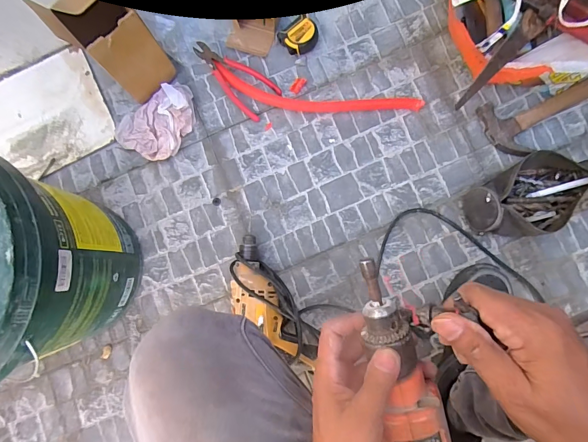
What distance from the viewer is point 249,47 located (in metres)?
0.720

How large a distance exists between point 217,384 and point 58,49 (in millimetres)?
786

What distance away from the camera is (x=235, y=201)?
69.2 centimetres

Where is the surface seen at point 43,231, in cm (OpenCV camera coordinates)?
(-28.4, 1.2, 40.5)

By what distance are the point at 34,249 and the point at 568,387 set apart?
473 millimetres

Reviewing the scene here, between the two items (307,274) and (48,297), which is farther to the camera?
(307,274)

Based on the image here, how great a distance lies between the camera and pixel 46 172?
715 mm

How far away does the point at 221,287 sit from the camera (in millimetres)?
676

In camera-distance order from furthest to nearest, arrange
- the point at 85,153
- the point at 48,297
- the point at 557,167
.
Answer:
1. the point at 85,153
2. the point at 557,167
3. the point at 48,297

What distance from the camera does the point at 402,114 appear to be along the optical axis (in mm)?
690

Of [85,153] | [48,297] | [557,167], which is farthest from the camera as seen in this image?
[85,153]

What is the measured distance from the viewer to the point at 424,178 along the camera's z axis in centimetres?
67.2

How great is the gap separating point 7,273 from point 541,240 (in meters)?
0.792

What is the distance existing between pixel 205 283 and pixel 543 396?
1.863 ft

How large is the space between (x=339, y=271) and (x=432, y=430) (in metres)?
0.395

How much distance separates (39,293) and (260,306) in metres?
0.312

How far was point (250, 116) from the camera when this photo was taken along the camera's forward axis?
27.62 inches

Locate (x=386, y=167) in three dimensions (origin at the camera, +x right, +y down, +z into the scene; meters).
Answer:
(0.175, -0.101, 0.680)

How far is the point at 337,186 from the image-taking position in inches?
26.91

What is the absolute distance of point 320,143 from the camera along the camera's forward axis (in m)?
0.695

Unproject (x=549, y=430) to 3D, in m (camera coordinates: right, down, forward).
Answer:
(0.144, 0.118, 0.201)

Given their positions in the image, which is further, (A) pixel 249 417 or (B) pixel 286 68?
(B) pixel 286 68
